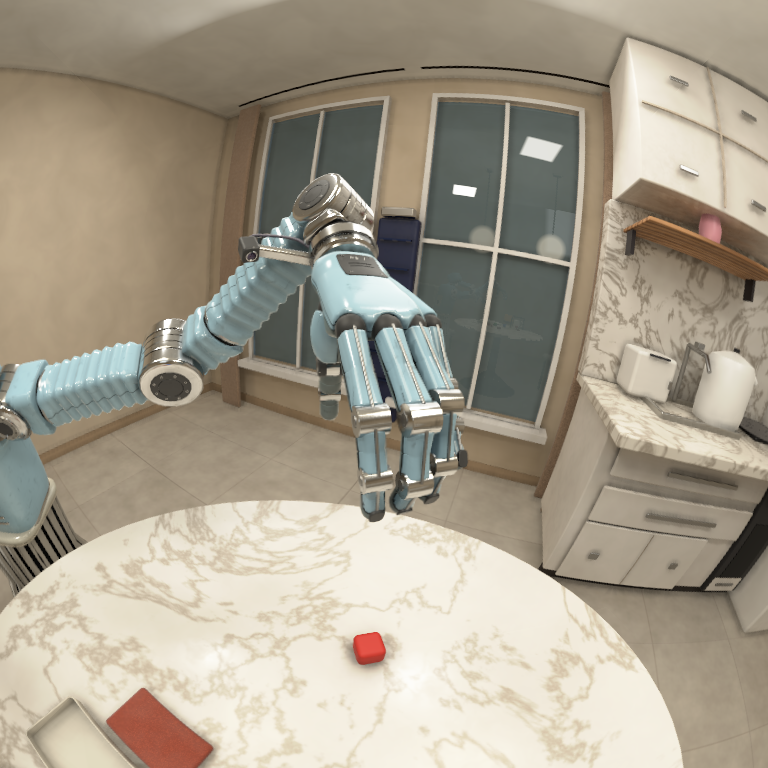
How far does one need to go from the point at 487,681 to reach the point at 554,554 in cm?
120.2

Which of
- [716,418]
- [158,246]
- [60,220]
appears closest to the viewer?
[716,418]

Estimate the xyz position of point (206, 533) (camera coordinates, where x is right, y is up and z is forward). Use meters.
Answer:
(-0.346, -0.291, 0.532)

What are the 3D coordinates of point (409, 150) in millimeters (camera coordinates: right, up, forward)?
(165, 1509, 1756)

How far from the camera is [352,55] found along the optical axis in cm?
130.8

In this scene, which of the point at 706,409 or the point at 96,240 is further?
the point at 96,240

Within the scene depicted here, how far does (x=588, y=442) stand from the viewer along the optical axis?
4.100 feet

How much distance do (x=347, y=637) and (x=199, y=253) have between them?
303.8 centimetres

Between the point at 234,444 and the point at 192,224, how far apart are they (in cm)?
190.9

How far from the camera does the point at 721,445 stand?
0.809 m

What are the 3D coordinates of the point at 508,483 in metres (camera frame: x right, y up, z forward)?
(0.861, -0.688, 2.099)

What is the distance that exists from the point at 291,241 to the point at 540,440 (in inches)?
76.32

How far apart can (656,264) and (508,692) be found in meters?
1.834

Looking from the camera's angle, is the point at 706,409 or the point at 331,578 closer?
the point at 331,578

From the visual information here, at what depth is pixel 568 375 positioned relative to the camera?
181.0 cm

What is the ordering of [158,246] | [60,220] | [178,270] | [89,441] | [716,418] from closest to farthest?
[716,418] < [60,220] < [89,441] < [158,246] < [178,270]

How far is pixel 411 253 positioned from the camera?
1.870 meters

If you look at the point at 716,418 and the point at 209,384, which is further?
the point at 209,384

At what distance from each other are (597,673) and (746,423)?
182.4 centimetres

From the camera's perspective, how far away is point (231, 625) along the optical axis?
36.6 centimetres

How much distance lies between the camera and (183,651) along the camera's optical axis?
0.297 metres

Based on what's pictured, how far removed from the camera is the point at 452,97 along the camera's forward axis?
150.2cm

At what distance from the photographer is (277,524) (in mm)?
598
